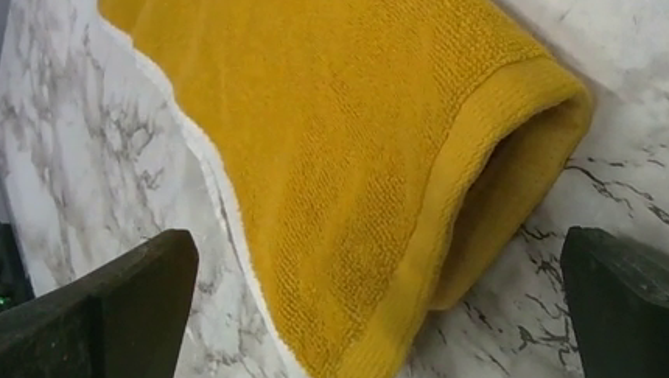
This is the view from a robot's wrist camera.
the spot at pixel <423, 369> depth (from camera): 192 mm.
the spot at pixel <644, 98> depth (from camera): 137 mm.
the spot at pixel <227, 237> depth (from camera): 293 mm.
the spot at pixel <587, 302> depth (from camera): 132 mm.
the spot at pixel <350, 16> depth (from camera): 198 mm.
